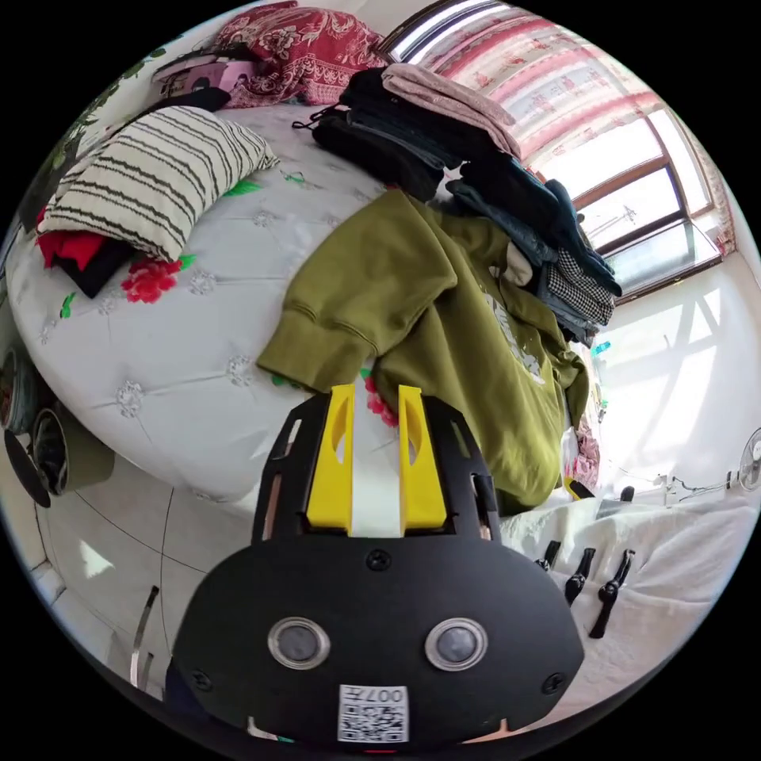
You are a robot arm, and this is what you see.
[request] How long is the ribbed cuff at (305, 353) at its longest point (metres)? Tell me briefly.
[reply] Around 0.085 metres long.
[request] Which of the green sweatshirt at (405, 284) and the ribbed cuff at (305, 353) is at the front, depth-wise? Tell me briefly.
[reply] Going with the ribbed cuff.
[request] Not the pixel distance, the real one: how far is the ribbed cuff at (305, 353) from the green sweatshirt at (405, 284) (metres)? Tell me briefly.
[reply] Close to 0.160 metres.
